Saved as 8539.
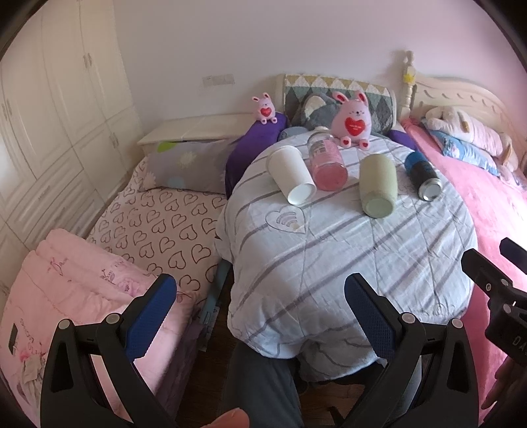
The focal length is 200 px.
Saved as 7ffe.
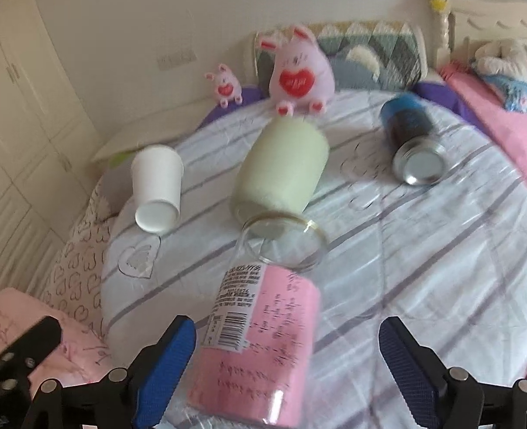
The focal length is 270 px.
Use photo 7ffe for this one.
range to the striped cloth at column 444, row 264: 18.0 centimetres
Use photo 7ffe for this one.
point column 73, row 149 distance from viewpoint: 160.0 centimetres
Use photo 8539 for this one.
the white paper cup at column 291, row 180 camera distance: 32.7 centimetres
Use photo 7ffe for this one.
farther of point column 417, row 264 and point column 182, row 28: Point column 182, row 28
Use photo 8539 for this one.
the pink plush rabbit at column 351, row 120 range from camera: 45.6 centimetres
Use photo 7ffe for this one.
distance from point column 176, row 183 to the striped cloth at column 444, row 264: 29.4 centimetres
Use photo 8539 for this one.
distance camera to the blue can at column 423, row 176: 31.3 centimetres
